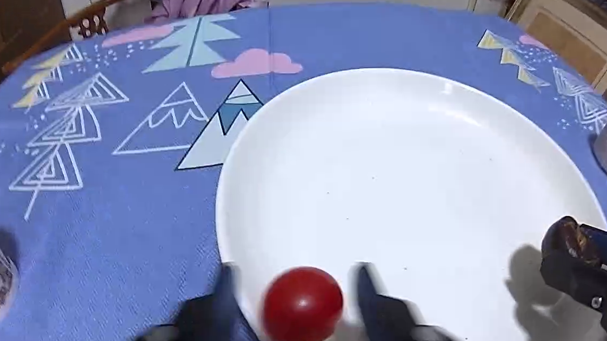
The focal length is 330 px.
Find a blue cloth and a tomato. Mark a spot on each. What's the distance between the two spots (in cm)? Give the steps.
Blue cloth: pixel (93, 182), depth ≈ 21.5 cm
Tomato: pixel (303, 303), depth ≈ 10.0 cm
Offset in the image plane ≈ 15.8 cm
Depth offset = 21.5 - 10.0 = 11.5 cm
Straight-line distance = √(offset in the image plane² + depth offset²) = √(15.8² + 11.5²) = 19.5 cm
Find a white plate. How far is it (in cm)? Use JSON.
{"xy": [414, 174], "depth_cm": 21.6}
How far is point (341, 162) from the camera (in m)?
0.218
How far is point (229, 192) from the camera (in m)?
0.164
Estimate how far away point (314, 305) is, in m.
0.101
